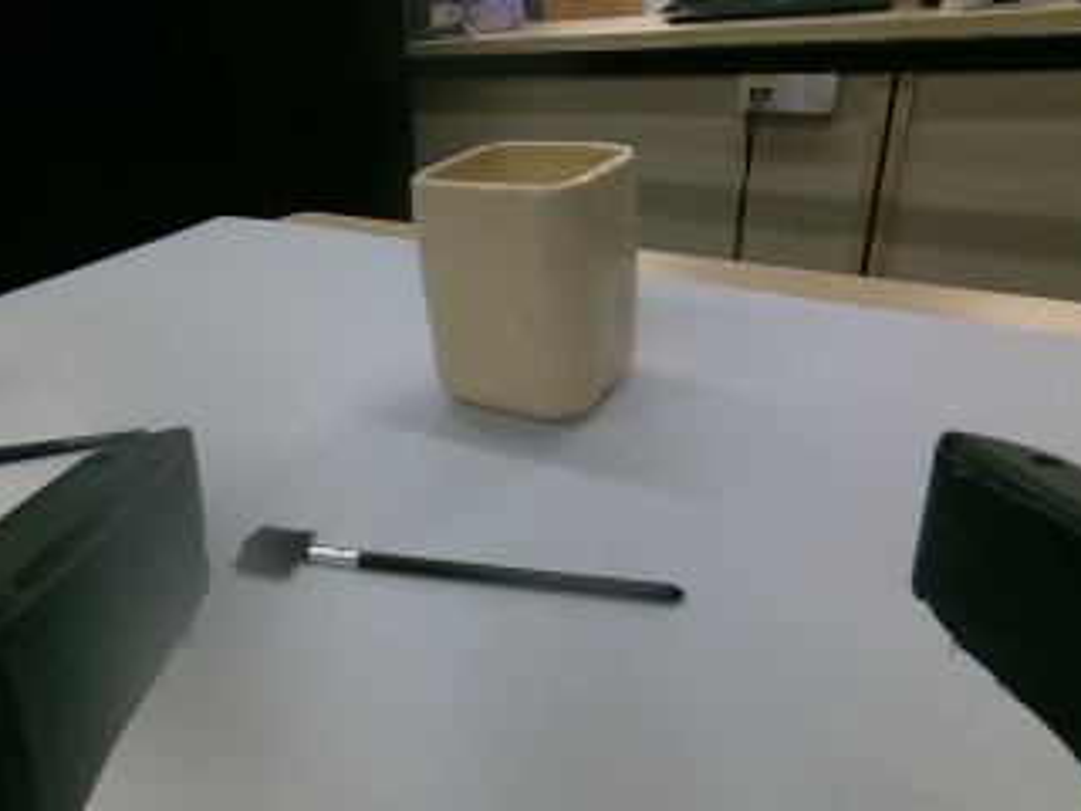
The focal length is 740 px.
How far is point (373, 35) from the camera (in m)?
1.29
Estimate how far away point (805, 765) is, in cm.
18.6
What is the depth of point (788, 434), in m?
0.32
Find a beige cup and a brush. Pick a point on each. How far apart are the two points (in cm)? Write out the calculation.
Beige cup: at (525, 207), depth ≈ 28.5 cm
Brush: at (282, 549), depth ≈ 27.6 cm
Difference in the image plane ≈ 16.0 cm
Depth difference = 28.5 - 27.6 = 0.9 cm
Straight-line distance = sqrt(difference in the image plane^2 + depth difference^2) = sqrt(16.0^2 + 0.9^2) = 16.0 cm
